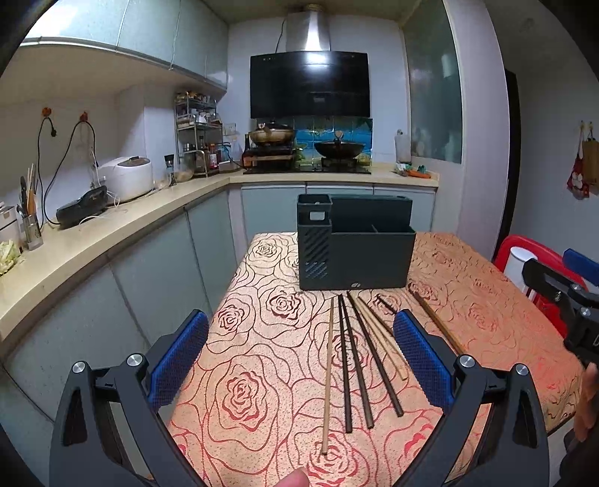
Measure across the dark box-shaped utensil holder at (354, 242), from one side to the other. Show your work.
Real span: about 16.8 cm
Opposite edges: (356, 195), (356, 288)
Span in pixels = 288 - 195 = 93 px
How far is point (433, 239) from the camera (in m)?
0.62
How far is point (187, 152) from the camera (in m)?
1.24
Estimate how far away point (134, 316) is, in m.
0.53
